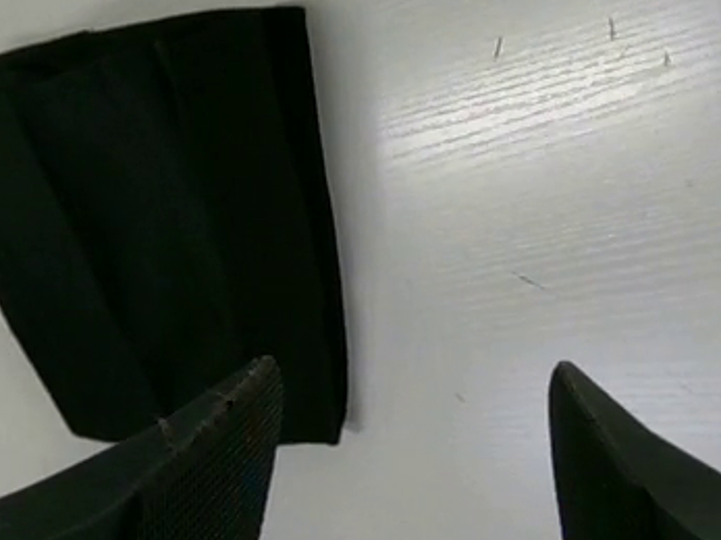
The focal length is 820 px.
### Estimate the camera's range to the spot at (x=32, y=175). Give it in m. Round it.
Around 0.44m.

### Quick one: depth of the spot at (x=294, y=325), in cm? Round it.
Around 39cm.

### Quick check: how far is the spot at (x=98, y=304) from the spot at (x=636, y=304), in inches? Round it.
Around 11in.

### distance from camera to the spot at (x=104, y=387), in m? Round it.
Around 0.47m.

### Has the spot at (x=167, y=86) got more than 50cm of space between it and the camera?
No.

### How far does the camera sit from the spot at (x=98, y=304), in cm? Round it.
Around 44cm.

